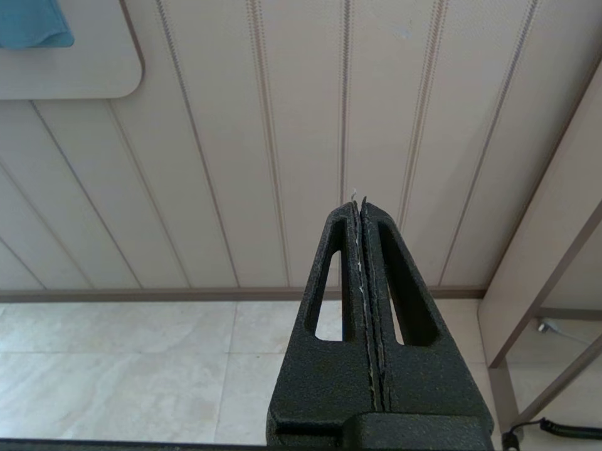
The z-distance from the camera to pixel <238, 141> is 72.1 centimetres.
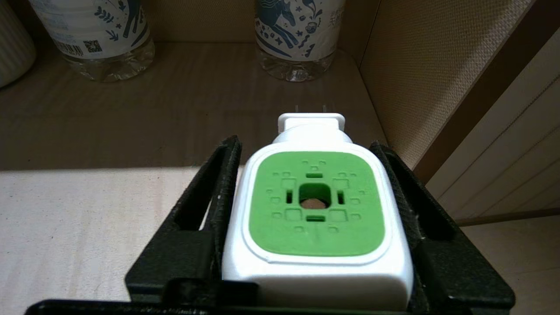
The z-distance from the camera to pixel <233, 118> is 21.3 centimetres.
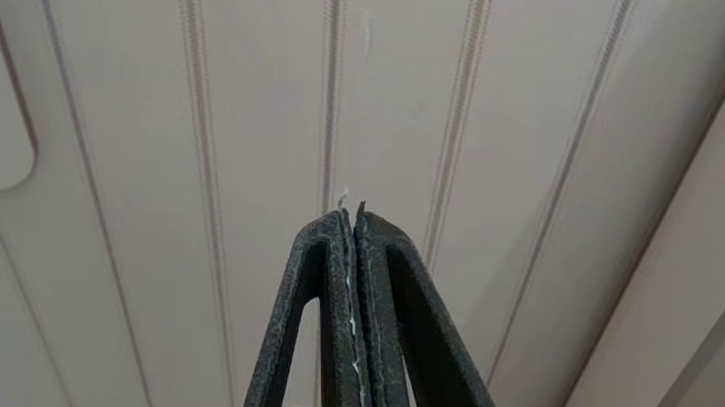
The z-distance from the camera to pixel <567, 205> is 83.7 centimetres.
